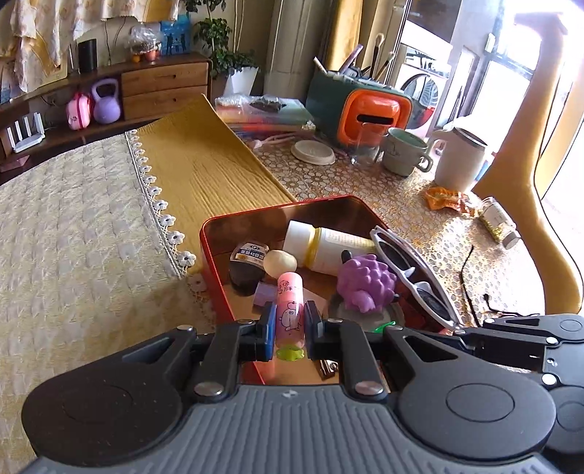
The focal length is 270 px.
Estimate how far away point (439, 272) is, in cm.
33.1
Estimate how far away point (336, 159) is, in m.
0.504
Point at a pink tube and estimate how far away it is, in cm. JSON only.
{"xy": [291, 298], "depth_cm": 14.0}
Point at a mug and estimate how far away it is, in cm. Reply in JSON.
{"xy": [404, 150], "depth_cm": 45.9}
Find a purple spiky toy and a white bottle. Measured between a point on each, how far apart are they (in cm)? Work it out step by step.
Purple spiky toy: at (365, 283), depth ≈ 20.5 cm
White bottle: at (317, 249), depth ≈ 25.5 cm
Offset in the image plane ≈ 4.2 cm
Depth offset = 25.5 - 20.5 = 5.0 cm
Distance = √(offset in the image plane² + depth offset²) = √(4.2² + 5.0²) = 6.5 cm
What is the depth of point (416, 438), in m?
0.041
